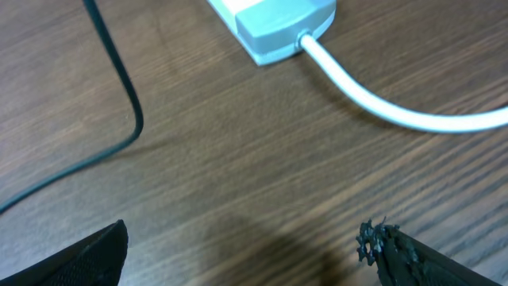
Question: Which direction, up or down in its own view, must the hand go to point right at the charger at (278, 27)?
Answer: Up.

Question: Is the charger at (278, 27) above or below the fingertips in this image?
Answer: Above.

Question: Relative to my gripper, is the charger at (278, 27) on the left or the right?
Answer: Right.

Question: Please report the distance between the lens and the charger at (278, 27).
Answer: 15.1 centimeters.

